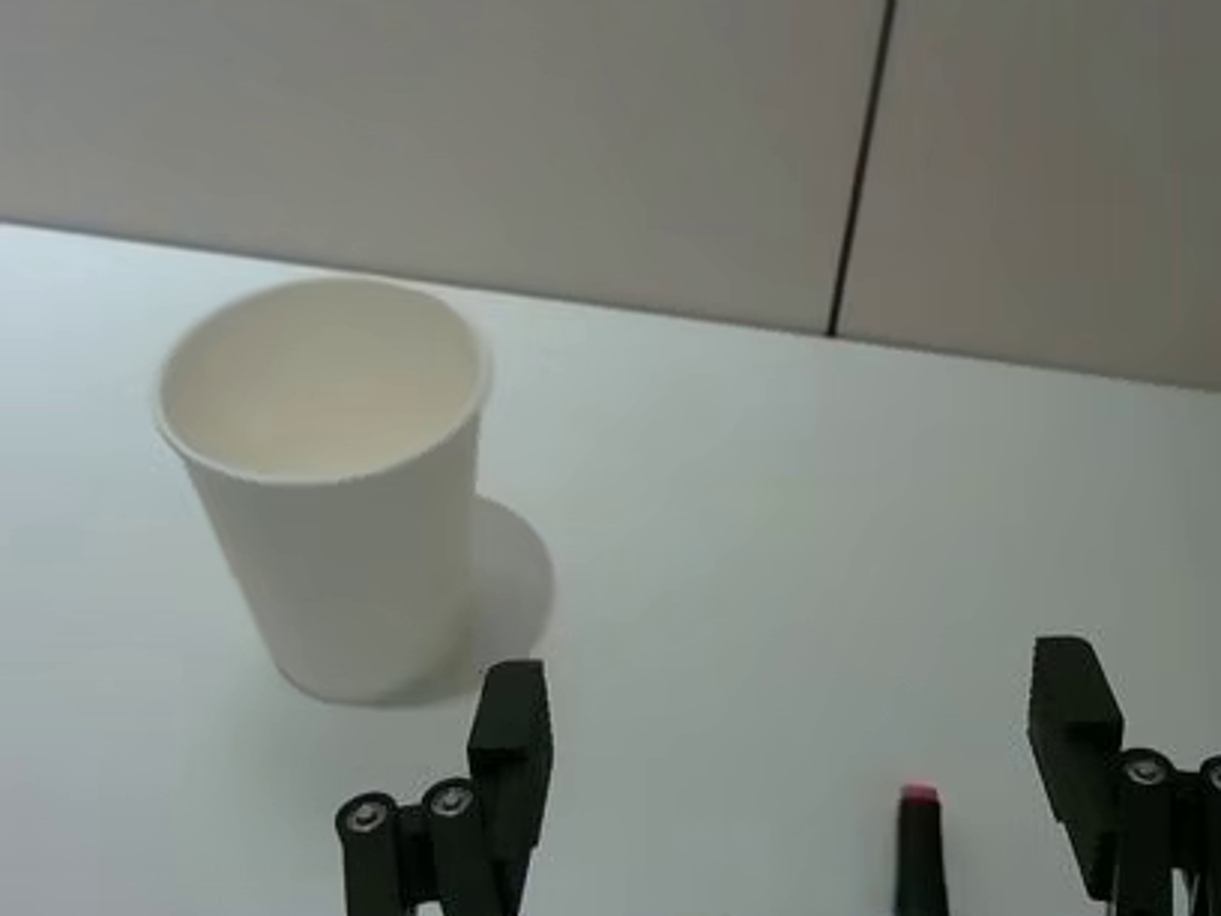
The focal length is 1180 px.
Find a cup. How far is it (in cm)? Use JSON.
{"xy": [321, 405], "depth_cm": 36.8}
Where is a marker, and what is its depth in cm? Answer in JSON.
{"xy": [920, 815], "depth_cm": 34.7}
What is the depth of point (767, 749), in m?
0.378
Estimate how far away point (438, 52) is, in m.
0.468
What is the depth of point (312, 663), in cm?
35.4
